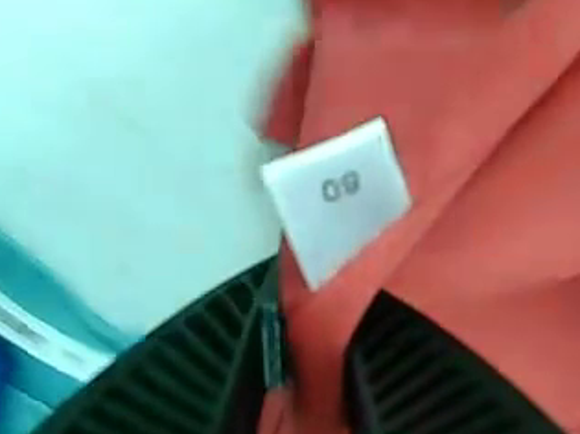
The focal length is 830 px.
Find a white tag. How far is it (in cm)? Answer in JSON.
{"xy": [337, 192], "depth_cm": 12.6}
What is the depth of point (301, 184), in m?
0.125
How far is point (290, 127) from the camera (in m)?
0.232
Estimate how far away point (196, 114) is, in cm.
23.6
